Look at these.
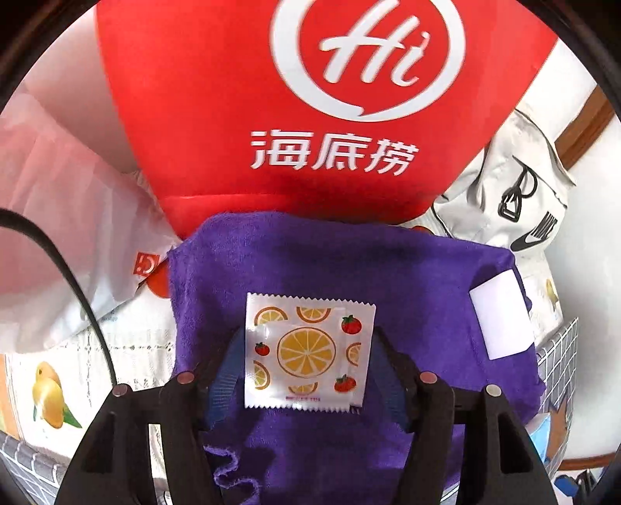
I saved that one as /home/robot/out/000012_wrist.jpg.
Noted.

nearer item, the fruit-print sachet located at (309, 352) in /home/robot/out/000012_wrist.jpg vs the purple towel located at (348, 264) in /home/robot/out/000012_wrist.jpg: the fruit-print sachet
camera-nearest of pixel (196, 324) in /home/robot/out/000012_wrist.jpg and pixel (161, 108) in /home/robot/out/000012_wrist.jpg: pixel (161, 108) in /home/robot/out/000012_wrist.jpg
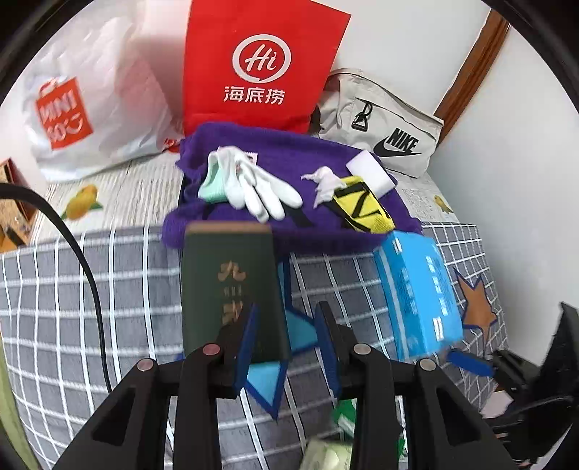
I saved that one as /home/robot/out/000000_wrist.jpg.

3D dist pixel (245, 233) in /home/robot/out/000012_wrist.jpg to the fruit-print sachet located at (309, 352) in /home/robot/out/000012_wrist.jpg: 3.3 inches
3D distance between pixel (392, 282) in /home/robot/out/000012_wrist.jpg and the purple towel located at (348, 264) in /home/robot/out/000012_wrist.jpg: 1.8 inches
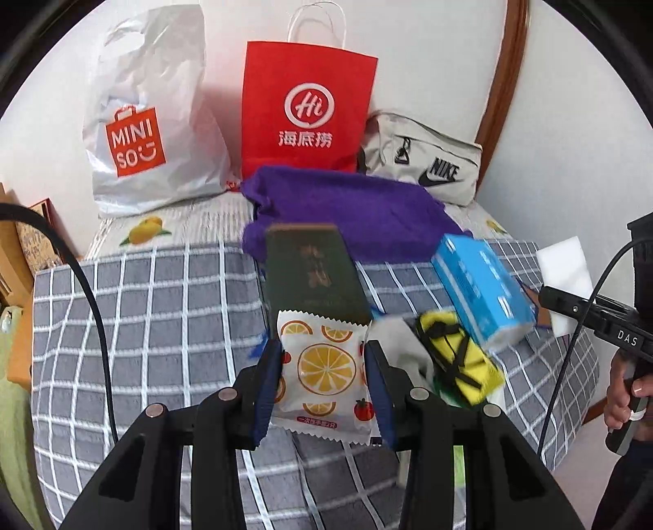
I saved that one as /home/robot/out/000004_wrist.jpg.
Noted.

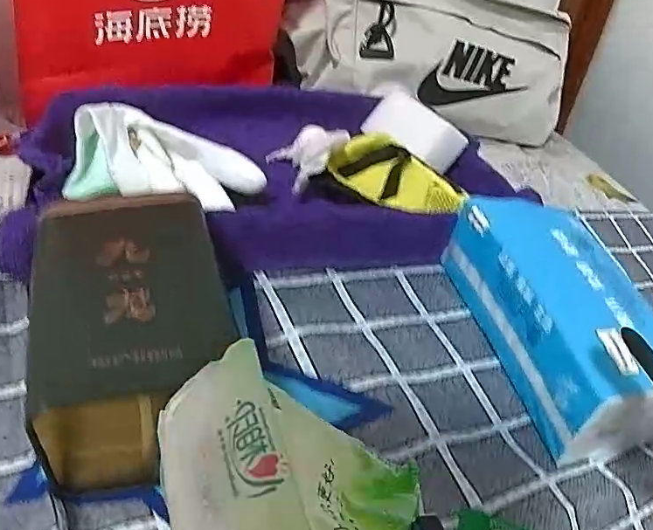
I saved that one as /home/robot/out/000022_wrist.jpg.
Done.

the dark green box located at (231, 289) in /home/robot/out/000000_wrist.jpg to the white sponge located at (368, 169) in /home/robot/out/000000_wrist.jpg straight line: 11.8 inches
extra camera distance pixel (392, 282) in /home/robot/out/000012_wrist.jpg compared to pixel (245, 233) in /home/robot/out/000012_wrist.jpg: 1.7 inches
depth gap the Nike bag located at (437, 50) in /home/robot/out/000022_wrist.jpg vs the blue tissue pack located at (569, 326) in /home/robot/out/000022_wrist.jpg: 10.0 inches
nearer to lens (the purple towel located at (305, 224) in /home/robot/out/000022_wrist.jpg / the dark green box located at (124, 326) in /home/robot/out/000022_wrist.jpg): the dark green box
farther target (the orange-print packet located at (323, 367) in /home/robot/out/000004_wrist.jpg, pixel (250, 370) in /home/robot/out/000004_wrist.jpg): the orange-print packet located at (323, 367) in /home/robot/out/000004_wrist.jpg
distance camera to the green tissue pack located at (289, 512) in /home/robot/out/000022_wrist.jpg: 3.4 inches
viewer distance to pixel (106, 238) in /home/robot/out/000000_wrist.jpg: 7.3 inches
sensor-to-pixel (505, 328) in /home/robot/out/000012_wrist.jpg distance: 6.8 inches
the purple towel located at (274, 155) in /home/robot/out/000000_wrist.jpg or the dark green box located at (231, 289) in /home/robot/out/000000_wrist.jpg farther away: the purple towel
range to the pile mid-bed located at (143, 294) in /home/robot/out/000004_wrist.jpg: 8.8 inches
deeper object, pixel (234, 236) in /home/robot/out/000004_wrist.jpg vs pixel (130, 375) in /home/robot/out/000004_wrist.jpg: pixel (234, 236) in /home/robot/out/000004_wrist.jpg
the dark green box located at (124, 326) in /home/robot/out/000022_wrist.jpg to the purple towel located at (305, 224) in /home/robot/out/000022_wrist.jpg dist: 5.5 inches
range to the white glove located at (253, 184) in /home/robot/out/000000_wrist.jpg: 9.6 inches
